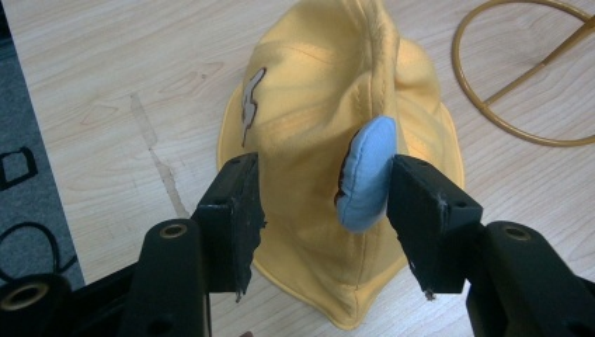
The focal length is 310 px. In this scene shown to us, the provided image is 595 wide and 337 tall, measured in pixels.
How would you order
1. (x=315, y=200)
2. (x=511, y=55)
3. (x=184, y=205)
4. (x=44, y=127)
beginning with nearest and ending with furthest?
1. (x=315, y=200)
2. (x=184, y=205)
3. (x=44, y=127)
4. (x=511, y=55)

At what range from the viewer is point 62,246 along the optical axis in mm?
854

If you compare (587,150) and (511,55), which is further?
(511,55)

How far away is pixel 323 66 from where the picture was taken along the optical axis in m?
0.17

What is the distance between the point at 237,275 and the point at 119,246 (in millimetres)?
196

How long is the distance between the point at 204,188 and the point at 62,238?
0.88m

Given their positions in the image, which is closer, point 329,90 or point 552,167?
point 329,90

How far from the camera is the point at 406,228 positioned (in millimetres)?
91

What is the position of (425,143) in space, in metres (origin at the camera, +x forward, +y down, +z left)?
(0.169, -0.014, -0.071)

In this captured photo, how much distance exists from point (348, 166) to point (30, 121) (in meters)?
1.25

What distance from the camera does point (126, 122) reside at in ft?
0.86

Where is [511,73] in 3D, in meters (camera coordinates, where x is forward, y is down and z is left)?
(0.277, -0.087, -0.196)

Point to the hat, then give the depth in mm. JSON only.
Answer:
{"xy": [309, 91], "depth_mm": 157}

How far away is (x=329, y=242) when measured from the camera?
0.524 feet

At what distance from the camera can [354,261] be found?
15.8cm

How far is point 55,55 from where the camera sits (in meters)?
0.28

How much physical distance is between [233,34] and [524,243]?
29.0 cm

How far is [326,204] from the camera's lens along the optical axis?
152 mm
